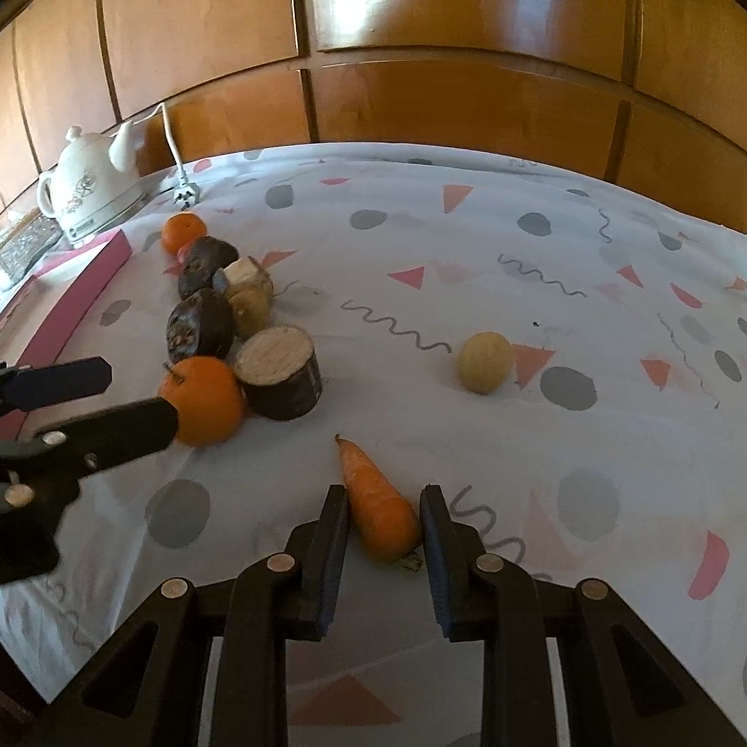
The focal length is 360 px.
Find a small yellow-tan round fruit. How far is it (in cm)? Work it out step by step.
Location: (485, 359)
Edge pixels: (470, 391), (498, 333)
Size in pixels = sqrt((498 - 470)**2 + (391 - 333)**2) = 64 px
Physical size ~ 2.9 cm
Distance from the camera = focal length * physical size / size in pixels = 360 * 2.9 / 64 = 16.3 cm
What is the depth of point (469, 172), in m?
0.32
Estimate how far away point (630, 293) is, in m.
0.21
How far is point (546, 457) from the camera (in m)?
0.14
